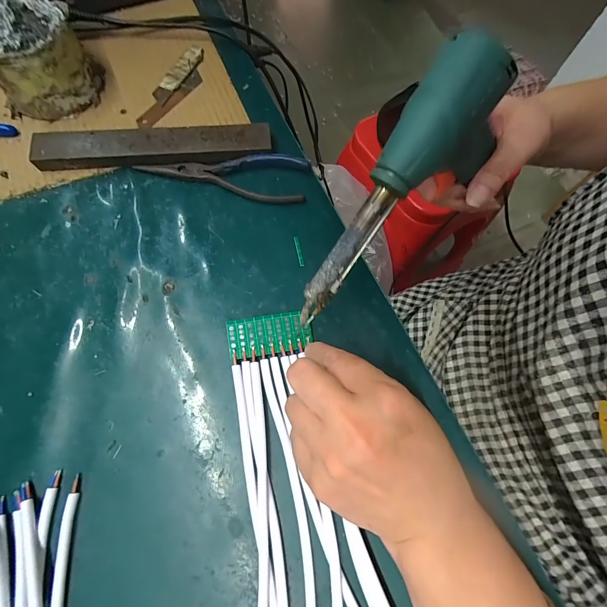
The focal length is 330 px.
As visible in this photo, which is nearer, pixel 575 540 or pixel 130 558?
pixel 130 558

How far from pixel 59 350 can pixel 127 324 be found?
5.0 cm

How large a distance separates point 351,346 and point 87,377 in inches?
7.74

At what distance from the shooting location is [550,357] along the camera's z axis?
201 mm

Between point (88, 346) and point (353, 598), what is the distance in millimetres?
246

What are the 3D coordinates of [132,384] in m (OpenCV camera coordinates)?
(-0.125, 0.059, 0.242)

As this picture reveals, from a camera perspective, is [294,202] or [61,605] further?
[294,202]

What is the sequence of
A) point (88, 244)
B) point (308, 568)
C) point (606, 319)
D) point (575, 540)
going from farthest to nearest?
point (88, 244) > point (575, 540) > point (308, 568) > point (606, 319)

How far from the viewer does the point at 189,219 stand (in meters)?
0.293

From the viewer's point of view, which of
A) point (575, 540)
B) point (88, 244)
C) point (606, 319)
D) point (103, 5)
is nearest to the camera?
point (606, 319)

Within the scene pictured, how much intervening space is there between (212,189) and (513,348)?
0.290m

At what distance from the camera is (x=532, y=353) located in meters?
0.218

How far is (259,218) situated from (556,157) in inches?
10.84

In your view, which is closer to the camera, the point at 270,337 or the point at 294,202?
the point at 270,337

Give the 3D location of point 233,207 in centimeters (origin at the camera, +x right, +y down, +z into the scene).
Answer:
(-6.3, -8.7, 29.7)

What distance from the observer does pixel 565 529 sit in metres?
0.231

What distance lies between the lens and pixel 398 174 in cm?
19.0

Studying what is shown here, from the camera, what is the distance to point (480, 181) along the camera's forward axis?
0.236 m

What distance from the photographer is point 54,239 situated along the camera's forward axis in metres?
0.279

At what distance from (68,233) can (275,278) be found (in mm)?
182

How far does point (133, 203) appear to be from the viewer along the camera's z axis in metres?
0.294

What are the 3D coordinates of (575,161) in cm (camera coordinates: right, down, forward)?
(25.4, -13.3, 30.8)

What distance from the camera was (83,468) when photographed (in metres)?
0.221
